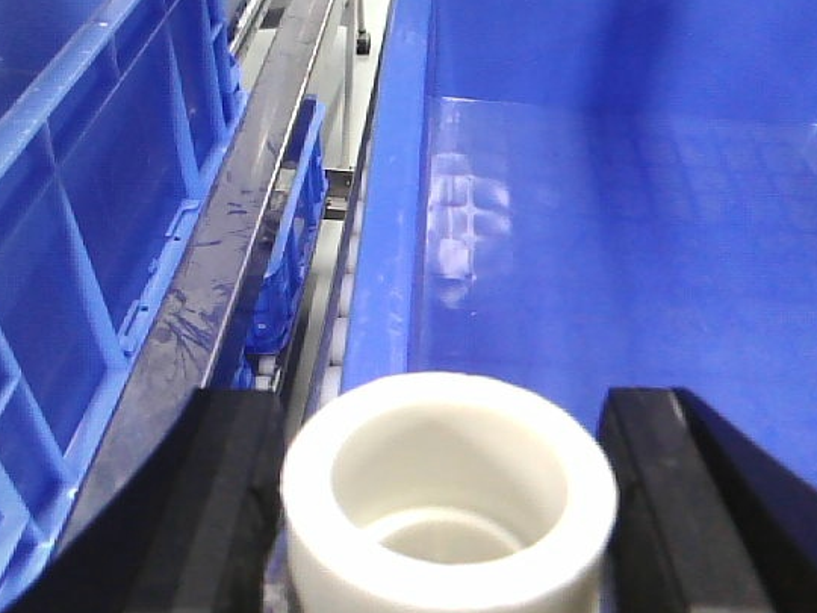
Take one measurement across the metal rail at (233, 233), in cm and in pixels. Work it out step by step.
Real span: about 4.2 cm
Endpoints: (200, 219), (269, 249)
Span in pixels = sqrt((269 - 200)^2 + (249 - 219)^2) = 75 px
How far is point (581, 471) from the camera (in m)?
0.095
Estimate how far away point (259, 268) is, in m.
0.428
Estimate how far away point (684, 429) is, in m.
0.099
